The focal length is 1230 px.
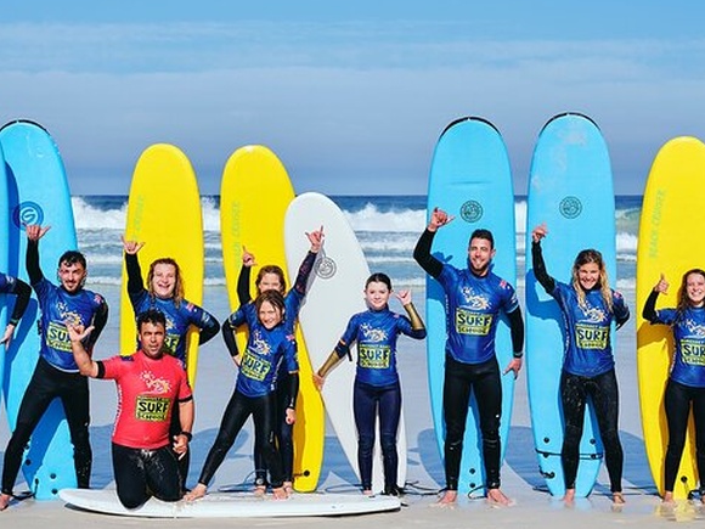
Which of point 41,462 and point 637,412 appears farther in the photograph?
point 637,412

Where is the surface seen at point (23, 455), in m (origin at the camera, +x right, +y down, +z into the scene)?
(-1.71, 0.99, 6.37)

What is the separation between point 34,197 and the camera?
6672mm

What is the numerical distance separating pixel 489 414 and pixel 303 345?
46.6 inches

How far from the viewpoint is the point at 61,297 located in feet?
19.9

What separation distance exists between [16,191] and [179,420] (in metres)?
1.71

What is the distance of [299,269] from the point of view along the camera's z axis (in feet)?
21.6

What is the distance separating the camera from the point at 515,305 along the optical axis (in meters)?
6.21

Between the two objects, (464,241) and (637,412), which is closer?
(464,241)

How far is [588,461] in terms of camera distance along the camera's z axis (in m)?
6.45

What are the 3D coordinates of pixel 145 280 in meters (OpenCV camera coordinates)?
(-1.22, 0.09, 7.21)

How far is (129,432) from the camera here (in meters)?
5.74

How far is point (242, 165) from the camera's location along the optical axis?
272 inches

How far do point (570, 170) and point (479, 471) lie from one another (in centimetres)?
170

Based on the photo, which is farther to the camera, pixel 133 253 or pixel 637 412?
pixel 637 412

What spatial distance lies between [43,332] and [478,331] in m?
2.17

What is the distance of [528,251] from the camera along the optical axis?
21.5 ft

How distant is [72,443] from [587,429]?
2.68 meters

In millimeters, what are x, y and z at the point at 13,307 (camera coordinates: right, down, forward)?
(-1779, 224, 6445)

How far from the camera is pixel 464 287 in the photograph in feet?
20.5

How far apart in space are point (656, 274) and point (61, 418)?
3.26m
